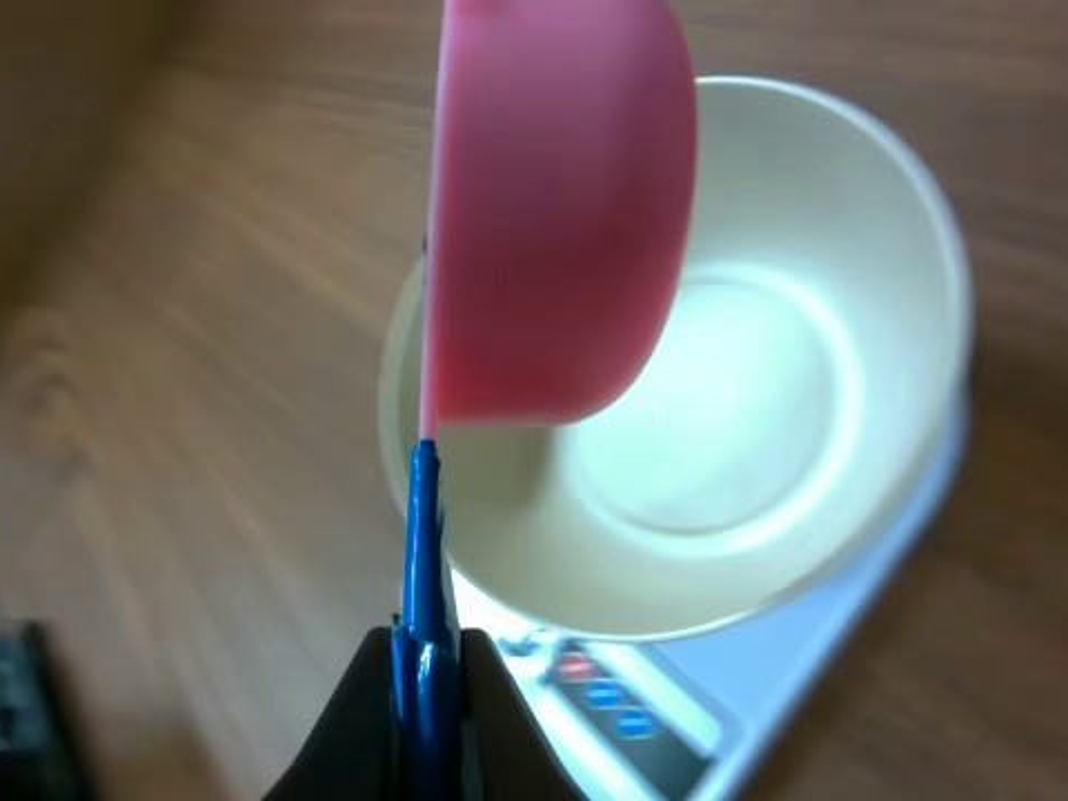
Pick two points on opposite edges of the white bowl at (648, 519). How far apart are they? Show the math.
Real span ~ 14.7 cm
Opposite edges: (554, 627), (905, 147)
Apparent span = sqrt((905 - 554)**2 + (627 - 147)**2) = 595 px
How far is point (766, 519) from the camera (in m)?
0.23
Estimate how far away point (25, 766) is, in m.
0.48
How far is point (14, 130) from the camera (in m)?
0.74
